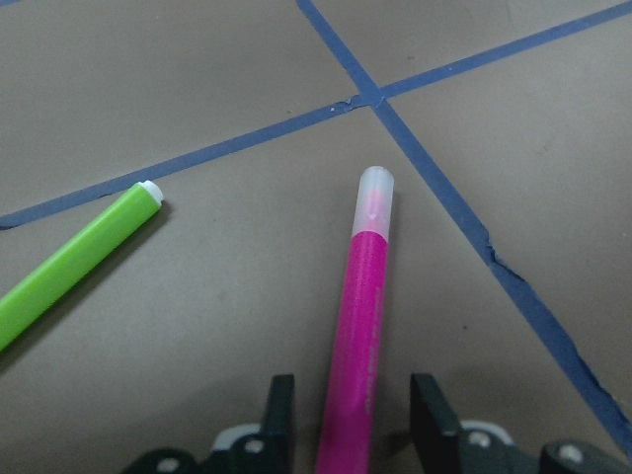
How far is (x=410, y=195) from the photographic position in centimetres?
21.0

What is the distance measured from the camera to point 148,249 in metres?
0.208

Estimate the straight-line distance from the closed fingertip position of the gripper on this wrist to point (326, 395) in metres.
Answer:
0.010

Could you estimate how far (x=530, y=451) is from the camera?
0.482 ft

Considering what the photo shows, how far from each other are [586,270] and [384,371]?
0.090 meters

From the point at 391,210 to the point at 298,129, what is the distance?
7.2 cm

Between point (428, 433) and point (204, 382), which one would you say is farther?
point (204, 382)

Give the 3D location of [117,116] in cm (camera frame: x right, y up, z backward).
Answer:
(-11.9, 6.8, -26.4)

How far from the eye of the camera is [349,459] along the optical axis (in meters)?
0.141

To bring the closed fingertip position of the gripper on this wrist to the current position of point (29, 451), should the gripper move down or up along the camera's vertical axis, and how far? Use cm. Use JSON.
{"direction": "down", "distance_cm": 1.9}

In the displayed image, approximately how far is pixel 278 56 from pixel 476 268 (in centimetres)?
17.9

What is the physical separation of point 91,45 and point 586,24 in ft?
1.034

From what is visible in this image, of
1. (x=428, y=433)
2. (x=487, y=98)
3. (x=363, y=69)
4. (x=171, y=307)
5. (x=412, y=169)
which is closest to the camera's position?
(x=428, y=433)

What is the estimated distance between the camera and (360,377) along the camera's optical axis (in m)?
0.155

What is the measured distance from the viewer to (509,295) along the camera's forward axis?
0.178 m

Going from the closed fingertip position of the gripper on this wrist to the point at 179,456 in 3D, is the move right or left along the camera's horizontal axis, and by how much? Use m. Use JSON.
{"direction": "left", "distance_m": 0.044}

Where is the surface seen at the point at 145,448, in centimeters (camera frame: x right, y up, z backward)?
(-6.2, -7.6, -16.0)

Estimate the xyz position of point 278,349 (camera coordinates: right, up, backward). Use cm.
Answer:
(-1.6, -4.4, -17.5)

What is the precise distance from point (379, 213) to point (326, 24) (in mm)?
165

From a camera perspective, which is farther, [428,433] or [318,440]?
[318,440]

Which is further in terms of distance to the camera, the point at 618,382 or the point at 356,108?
the point at 356,108

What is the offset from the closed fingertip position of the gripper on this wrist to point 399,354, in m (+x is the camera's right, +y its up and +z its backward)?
(0.018, 0.015, -0.010)

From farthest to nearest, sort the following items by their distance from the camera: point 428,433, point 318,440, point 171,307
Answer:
point 171,307, point 318,440, point 428,433

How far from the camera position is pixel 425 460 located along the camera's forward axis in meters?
0.138

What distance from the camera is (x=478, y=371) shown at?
16.3 cm

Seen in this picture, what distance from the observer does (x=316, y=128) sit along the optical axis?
0.241m

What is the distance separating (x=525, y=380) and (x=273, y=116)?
17.7 centimetres
